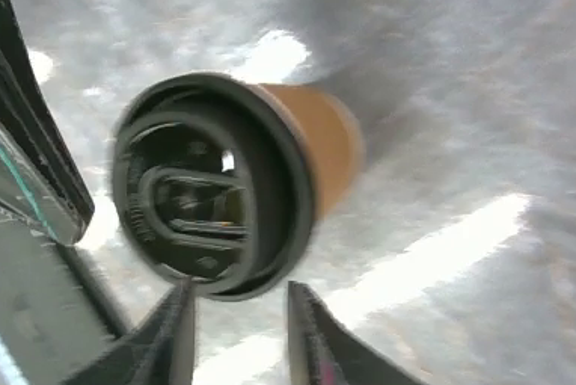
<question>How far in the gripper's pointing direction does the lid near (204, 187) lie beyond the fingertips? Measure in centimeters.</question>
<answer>About 6.6 centimeters, forward only.</answer>
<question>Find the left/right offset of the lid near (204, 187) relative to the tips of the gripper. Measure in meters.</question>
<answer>Just about 0.014 meters left.</answer>
